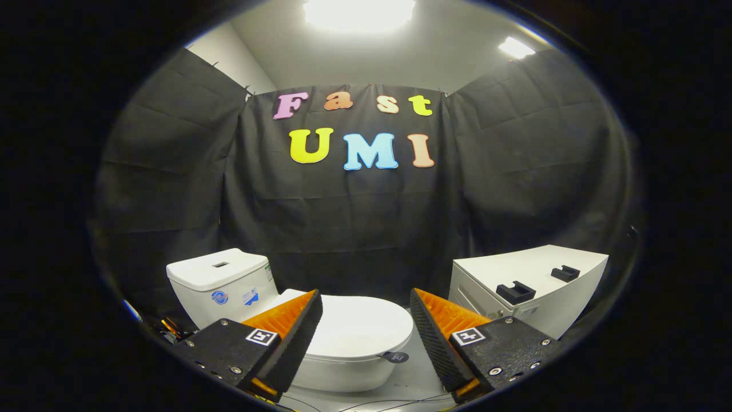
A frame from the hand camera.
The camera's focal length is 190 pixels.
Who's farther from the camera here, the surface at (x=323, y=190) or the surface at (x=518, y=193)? The surface at (x=323, y=190)
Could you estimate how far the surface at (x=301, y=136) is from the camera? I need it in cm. Roughly 110.7 cm
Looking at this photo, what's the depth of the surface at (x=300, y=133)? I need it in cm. Roughly 110.6 cm
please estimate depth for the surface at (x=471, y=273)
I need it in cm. Roughly 44.6 cm
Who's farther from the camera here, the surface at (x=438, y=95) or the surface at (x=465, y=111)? The surface at (x=438, y=95)
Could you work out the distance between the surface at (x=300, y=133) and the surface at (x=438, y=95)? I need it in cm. Roughly 125.4 cm
